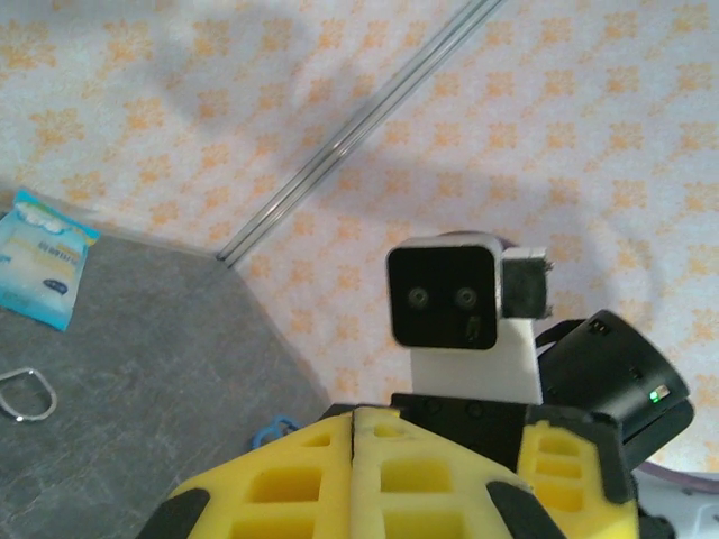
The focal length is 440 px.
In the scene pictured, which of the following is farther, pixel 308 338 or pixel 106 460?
pixel 308 338

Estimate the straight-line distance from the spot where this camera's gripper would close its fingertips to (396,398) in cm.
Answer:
8.4

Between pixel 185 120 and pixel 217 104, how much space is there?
0.048 metres

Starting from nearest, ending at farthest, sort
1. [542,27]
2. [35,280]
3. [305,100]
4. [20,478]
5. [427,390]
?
[427,390] → [20,478] → [35,280] → [305,100] → [542,27]

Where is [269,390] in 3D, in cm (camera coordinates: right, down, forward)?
(-12.2, 17.2, 63.4)

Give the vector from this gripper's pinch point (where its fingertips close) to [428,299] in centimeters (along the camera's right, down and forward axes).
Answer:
(2.7, -2.4, 7.6)

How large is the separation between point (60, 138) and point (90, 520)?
15.85 inches

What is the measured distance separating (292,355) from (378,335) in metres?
0.173

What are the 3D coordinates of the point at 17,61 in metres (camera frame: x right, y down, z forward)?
(-0.318, -0.198, 0.414)

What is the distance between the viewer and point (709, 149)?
65.5cm

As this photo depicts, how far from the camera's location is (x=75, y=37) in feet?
1.410

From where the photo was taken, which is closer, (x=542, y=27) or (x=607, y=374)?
(x=607, y=374)

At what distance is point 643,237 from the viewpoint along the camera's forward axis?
67.1cm

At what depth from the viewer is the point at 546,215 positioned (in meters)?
0.721

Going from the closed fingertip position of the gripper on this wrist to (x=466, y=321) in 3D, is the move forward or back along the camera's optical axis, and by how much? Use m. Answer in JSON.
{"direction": "forward", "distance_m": 0.071}

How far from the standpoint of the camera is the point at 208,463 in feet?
1.451

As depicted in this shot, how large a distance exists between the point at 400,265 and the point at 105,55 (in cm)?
45.9

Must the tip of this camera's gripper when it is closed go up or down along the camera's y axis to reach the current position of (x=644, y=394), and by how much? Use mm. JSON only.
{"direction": "down", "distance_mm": 23}

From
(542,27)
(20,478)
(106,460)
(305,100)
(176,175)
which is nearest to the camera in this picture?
(20,478)

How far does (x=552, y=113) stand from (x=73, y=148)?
0.709 m

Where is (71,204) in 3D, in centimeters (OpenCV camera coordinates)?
(-36.8, -8.6, 57.0)

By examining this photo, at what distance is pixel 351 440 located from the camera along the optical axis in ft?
0.252

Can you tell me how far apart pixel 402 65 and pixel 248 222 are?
1.354ft

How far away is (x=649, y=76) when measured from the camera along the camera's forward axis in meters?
0.692

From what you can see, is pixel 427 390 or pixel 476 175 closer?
pixel 427 390

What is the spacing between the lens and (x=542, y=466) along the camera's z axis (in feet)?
0.387

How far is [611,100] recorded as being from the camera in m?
0.707
